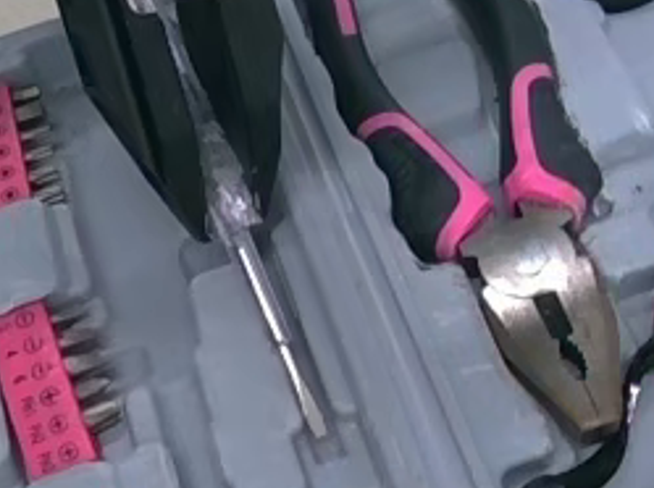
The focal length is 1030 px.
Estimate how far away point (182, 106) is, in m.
0.222
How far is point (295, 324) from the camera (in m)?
0.247
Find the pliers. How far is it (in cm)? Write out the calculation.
Position in the image: (550, 313)
Edge pixels: (397, 226), (588, 153)
Apparent size = sqrt((588 - 397)**2 + (226 - 153)**2) = 204 px
Real size ~ 4.8 cm
Depth = focal length * real size / apparent size = 1030 * 4.8 / 204 = 24.2 cm
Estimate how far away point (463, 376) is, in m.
0.230
